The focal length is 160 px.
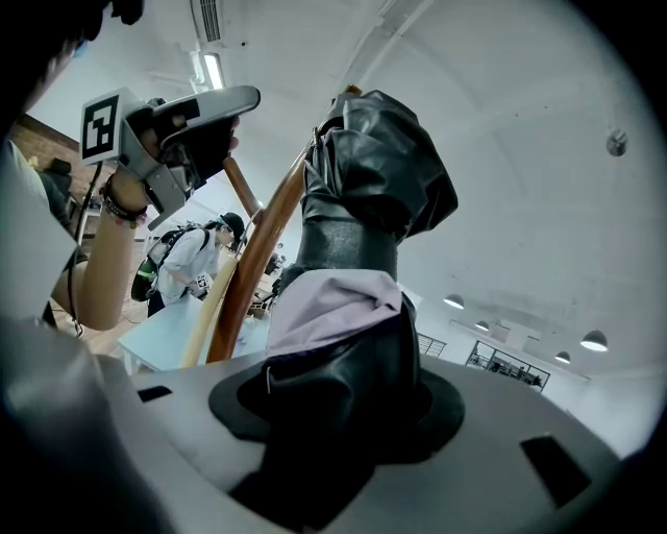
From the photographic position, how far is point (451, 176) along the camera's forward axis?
6.159ft

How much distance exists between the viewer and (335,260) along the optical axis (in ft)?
0.309

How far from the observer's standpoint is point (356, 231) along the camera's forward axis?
9.8 centimetres

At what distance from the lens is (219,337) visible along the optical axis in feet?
0.504

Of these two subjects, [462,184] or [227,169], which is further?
[462,184]

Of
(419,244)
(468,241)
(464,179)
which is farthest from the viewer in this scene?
(419,244)

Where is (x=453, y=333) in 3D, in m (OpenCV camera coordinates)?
(5.448, 3.034, 6.007)

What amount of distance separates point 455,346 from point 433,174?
29.179 ft

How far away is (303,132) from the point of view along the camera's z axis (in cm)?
215.4

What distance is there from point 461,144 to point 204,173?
2502mm

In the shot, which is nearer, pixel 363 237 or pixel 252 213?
pixel 363 237

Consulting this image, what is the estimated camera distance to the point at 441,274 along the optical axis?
4.234 meters

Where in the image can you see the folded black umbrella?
(371,178)

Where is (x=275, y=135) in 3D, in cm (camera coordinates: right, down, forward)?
(-115.1, -252.3, 236.3)

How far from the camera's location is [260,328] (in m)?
1.211

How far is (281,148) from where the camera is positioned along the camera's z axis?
2.635 metres

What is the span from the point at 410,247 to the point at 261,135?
171.14 inches
